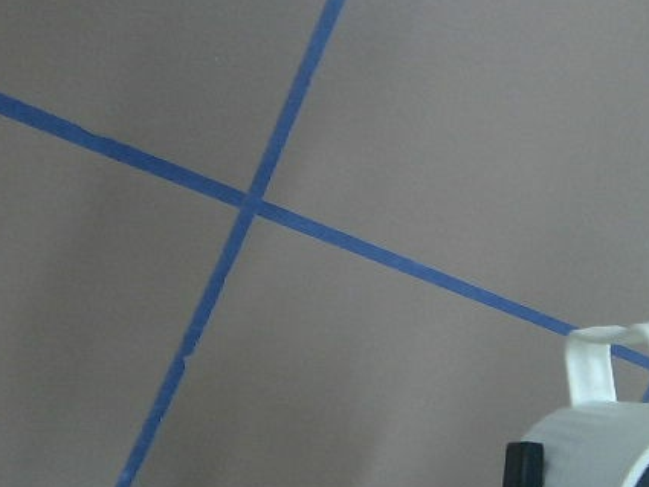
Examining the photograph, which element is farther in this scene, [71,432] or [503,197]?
[503,197]

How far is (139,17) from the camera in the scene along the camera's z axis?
15.20 inches

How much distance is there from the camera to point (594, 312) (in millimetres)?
546

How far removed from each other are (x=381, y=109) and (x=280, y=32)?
0.08m

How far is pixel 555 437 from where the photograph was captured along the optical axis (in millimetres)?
244

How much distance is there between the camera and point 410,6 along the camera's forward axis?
43.5 centimetres

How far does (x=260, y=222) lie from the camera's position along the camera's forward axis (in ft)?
1.43

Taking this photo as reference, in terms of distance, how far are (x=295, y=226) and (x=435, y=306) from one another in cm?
12.1

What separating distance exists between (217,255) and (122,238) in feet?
0.18

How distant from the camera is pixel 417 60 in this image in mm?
446

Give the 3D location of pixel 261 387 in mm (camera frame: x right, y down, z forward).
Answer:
(-40, 93, 460)

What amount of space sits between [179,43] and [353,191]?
135mm

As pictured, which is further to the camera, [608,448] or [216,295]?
[216,295]

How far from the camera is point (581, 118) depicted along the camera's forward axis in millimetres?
499

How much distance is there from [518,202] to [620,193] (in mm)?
93

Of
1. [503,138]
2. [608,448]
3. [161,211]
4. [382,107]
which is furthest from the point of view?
[503,138]

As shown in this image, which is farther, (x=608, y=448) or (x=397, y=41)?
(x=397, y=41)

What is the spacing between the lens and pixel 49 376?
41.3cm

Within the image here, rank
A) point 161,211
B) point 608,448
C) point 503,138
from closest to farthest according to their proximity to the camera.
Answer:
1. point 608,448
2. point 161,211
3. point 503,138

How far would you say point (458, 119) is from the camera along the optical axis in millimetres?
465

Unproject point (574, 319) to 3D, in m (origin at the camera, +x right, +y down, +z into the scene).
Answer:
(0.195, 0.059, 0.541)

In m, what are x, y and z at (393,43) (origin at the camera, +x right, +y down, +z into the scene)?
(0.042, -0.122, 0.437)

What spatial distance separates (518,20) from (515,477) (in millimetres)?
326
